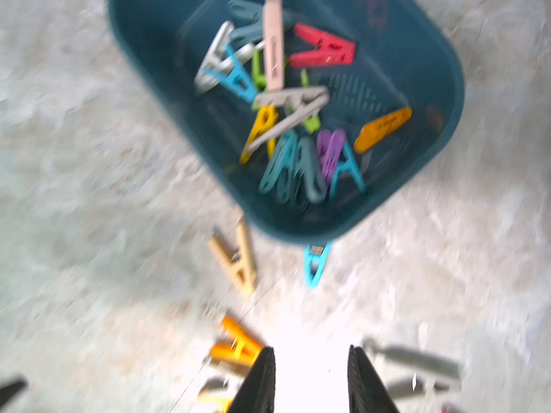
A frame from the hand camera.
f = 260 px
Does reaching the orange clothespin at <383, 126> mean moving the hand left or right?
right
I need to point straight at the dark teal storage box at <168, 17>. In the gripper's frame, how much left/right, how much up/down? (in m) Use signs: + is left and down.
[+0.124, -0.129]
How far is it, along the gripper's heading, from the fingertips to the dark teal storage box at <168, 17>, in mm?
222
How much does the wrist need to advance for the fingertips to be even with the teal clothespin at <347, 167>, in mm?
149
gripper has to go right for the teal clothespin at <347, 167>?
Yes.
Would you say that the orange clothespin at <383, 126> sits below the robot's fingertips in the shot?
No.
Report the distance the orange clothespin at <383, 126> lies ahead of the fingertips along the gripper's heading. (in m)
0.156
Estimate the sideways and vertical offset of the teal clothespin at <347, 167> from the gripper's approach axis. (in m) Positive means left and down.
[-0.035, -0.022]
